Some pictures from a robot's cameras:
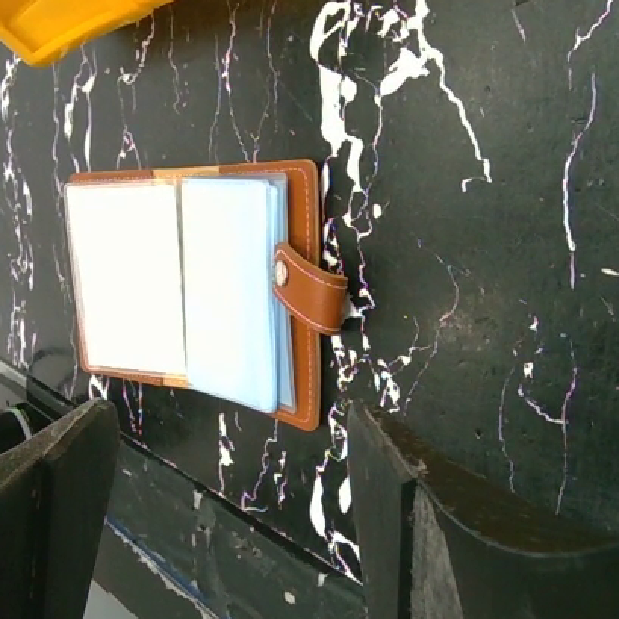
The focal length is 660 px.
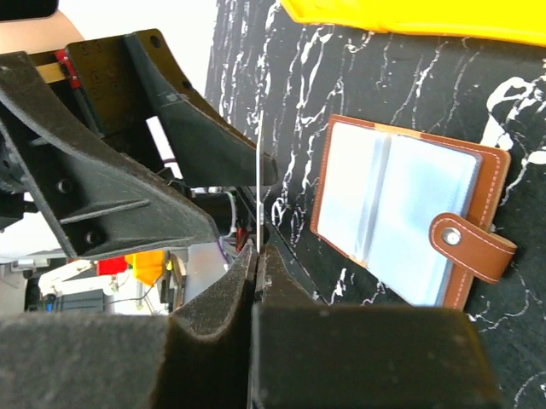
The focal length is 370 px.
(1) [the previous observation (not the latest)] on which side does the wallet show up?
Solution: left
